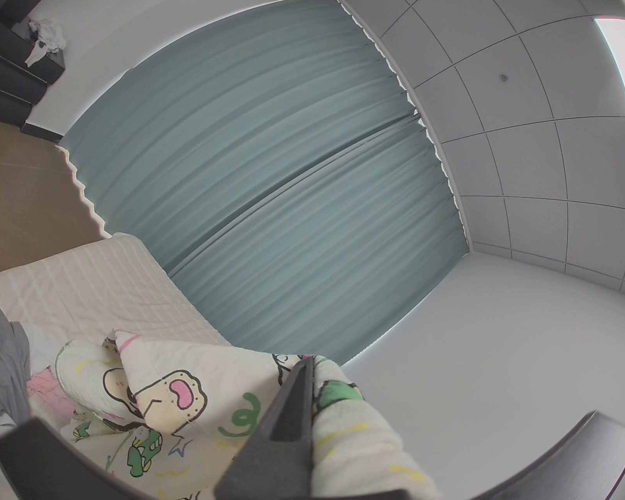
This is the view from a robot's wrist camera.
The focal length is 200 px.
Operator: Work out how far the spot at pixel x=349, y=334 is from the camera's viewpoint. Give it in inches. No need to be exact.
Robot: Approximately 72 in
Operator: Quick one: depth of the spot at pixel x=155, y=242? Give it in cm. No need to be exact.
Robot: Approximately 126 cm
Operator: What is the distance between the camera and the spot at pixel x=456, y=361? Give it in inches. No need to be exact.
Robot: Approximately 48 in
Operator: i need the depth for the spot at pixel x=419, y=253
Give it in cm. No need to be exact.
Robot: Approximately 188 cm
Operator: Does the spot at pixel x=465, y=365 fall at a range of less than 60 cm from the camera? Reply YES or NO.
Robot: NO
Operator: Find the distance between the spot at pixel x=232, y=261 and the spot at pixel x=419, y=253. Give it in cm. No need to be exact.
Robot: Approximately 174 cm
